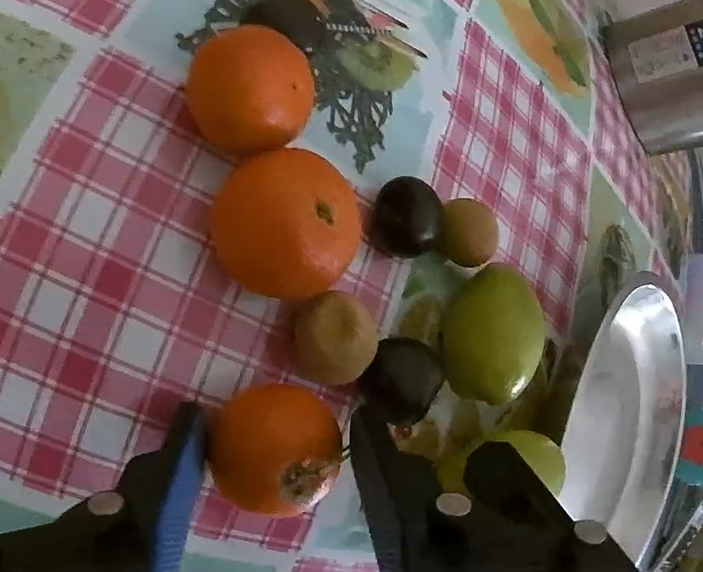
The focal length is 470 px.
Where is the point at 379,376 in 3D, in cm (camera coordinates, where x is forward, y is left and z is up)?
(14.0, -0.9, -2.7)

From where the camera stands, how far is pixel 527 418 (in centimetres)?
21.3

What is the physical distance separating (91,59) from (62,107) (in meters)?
0.018

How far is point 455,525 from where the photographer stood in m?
0.074

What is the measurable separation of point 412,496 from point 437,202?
96 millimetres

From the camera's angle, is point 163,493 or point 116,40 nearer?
point 163,493

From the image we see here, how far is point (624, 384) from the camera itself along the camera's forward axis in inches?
11.20

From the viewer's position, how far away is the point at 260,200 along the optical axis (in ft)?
0.347

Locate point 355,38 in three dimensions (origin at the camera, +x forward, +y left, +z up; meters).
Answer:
(0.160, -0.004, 0.093)

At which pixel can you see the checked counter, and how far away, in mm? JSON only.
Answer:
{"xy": [38, 229], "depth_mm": 99}

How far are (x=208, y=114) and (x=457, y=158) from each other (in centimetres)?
11.3

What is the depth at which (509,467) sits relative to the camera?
125 millimetres

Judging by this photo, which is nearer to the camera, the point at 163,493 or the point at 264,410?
the point at 163,493

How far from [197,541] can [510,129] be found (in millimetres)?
216

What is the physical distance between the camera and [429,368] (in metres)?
0.146

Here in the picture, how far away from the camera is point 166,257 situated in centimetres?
11.9

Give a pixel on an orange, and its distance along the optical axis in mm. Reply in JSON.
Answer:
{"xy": [274, 448], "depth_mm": 105}

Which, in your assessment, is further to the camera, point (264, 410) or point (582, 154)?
point (582, 154)

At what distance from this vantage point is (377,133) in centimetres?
16.3
